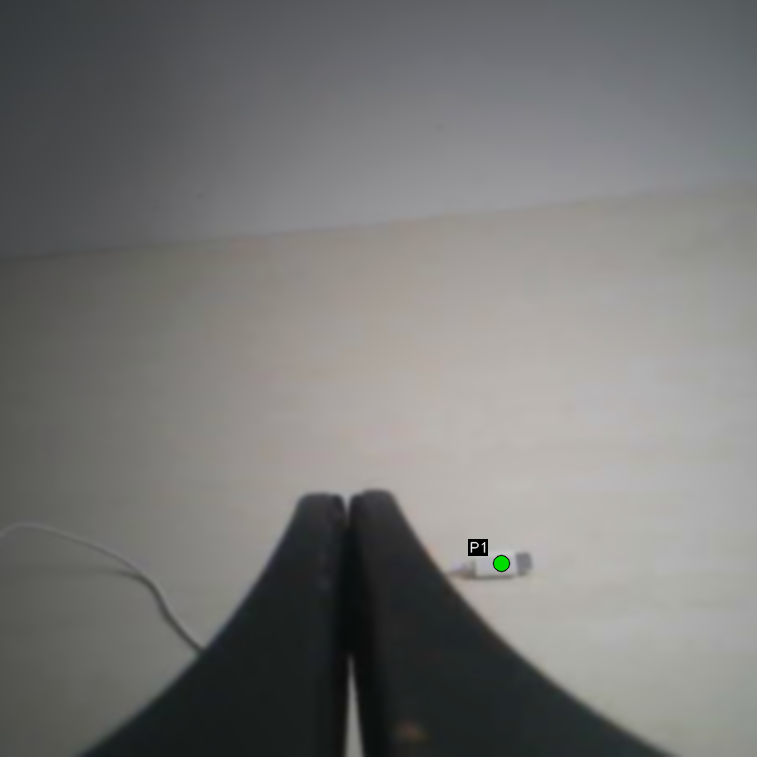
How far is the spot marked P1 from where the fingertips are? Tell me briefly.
Something like 262 millimetres.
